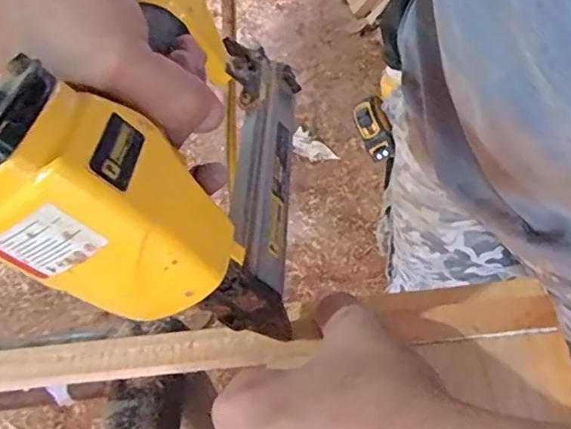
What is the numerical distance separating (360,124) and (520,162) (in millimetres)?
223

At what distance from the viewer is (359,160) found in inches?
62.97

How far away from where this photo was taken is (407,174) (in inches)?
21.13

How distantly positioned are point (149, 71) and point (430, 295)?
18.8 cm

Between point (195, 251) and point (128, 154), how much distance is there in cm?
4.5

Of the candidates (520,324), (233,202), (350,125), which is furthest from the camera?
(350,125)

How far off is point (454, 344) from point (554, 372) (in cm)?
4.9

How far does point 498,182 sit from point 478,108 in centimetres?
8.3

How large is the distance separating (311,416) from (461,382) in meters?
0.095

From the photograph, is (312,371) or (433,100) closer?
(312,371)

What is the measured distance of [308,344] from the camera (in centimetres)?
29.5

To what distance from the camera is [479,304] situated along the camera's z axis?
290 millimetres

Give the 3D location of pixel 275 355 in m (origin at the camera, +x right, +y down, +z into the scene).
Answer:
(-0.004, 0.074, 0.296)

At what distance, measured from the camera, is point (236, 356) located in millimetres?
301

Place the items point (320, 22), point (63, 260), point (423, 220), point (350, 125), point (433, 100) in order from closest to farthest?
point (63, 260), point (433, 100), point (423, 220), point (350, 125), point (320, 22)

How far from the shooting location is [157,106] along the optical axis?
23.9 cm

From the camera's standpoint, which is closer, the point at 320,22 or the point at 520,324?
the point at 520,324

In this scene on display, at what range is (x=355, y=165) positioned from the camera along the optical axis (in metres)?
1.596

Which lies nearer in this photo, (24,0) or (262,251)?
(24,0)

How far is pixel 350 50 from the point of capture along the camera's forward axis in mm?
1901

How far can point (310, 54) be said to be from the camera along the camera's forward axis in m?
1.948

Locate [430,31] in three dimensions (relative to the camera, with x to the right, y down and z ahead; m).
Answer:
(0.113, -0.143, 0.411)

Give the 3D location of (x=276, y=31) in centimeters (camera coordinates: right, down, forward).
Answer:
(-3.0, -71.1, 211.6)
